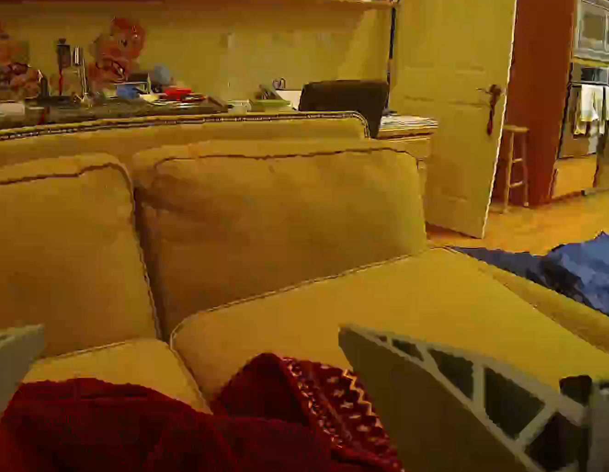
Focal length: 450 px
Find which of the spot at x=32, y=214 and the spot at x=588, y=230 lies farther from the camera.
The spot at x=588, y=230
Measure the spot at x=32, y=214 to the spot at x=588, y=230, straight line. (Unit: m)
About 3.537 m
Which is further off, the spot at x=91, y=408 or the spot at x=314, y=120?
The spot at x=314, y=120
